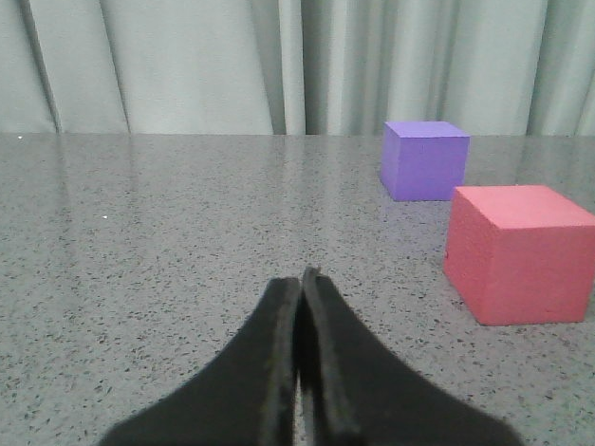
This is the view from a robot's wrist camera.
**Question:** how far between the pink cube @ <518, 251> and pixel <34, 322>
I need it in cm.
**Answer:** 26.0

**Question:** I need to know: is pixel <236, 27> over 30 cm from the camera?
**Answer:** Yes.

**Question:** What's the z-distance of the pink cube @ <518, 251> from the camera, in cm?
**Answer:** 23.8

**Question:** Judging from the image, how far is pixel <357, 35> from pixel <367, 259>, in cm?
**Answer:** 39.9

**Question:** Which is the far one, pixel <367, 259> or pixel <120, 139>?
**Answer:** pixel <120, 139>

